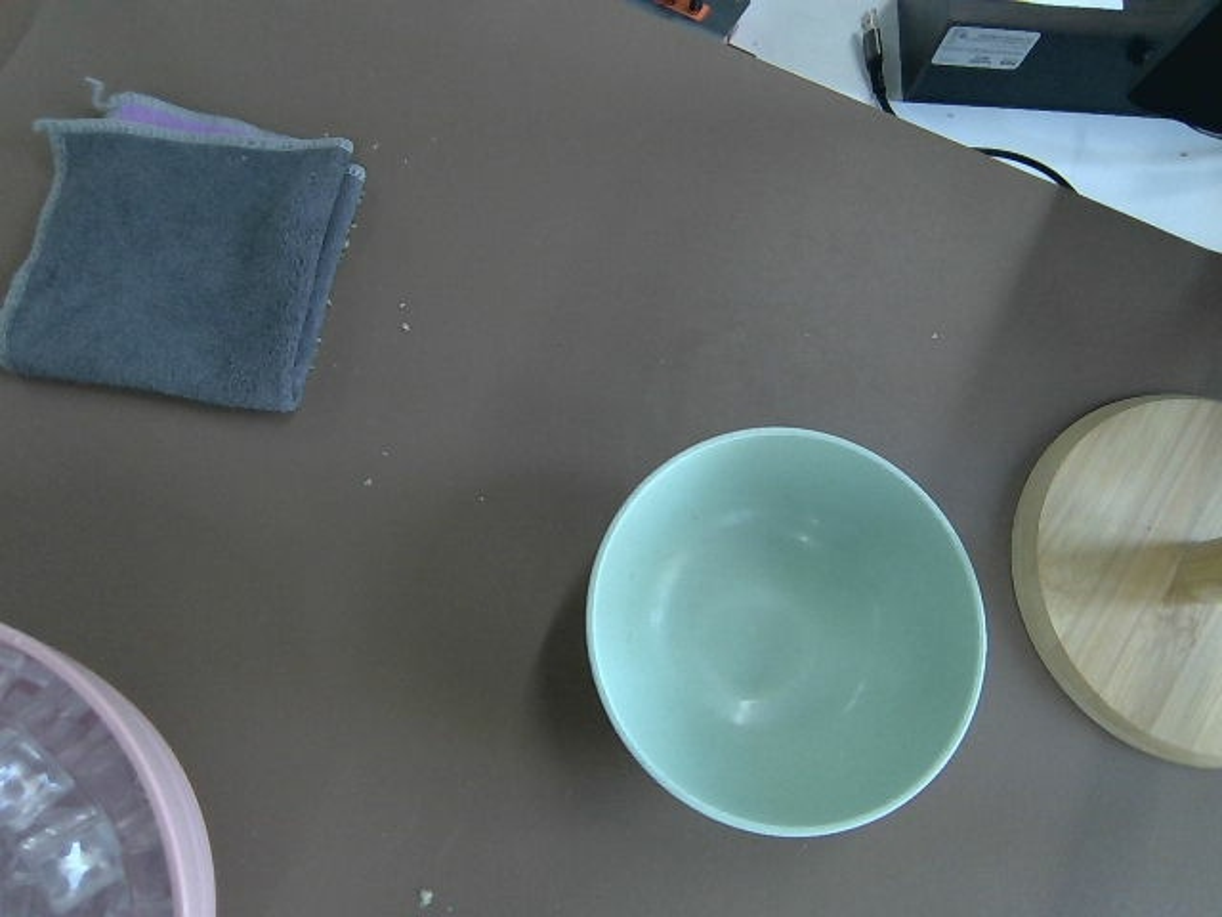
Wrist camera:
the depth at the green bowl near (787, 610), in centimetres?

34.3 cm from the camera.

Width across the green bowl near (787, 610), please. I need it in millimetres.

Something like 133 mm.

